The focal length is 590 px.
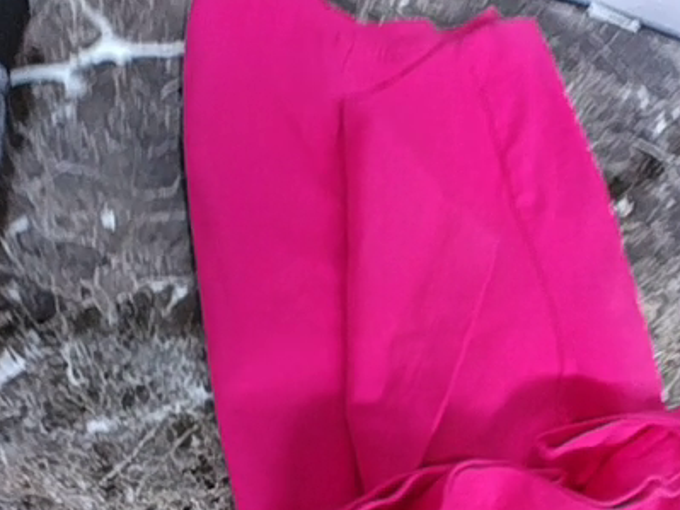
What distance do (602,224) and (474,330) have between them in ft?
0.352

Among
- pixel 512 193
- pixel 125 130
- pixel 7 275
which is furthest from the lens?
pixel 512 193

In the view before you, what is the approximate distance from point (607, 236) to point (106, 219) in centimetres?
24.9

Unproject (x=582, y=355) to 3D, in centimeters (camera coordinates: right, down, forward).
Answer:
(11.6, 4.8, 26.2)

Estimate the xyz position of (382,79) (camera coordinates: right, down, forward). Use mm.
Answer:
(21, -87, 282)

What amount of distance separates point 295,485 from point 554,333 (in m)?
0.140

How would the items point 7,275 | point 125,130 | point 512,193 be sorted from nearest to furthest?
point 7,275 < point 125,130 < point 512,193

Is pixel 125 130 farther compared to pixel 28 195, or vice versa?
pixel 125 130

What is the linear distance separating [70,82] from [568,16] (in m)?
0.348

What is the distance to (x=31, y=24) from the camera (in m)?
0.235

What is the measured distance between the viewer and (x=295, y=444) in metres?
0.212

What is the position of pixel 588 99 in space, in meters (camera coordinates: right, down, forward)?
(0.169, -0.107, 0.366)

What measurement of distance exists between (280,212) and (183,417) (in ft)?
0.296

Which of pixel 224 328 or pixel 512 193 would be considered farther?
pixel 512 193

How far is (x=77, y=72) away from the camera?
236mm

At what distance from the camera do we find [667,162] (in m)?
0.381

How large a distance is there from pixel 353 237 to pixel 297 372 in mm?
60

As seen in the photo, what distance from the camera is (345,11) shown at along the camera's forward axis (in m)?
0.307

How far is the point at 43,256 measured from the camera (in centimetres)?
20.7

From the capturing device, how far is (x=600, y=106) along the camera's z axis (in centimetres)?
36.8

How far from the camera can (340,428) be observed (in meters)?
0.219

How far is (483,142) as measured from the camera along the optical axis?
0.957 feet
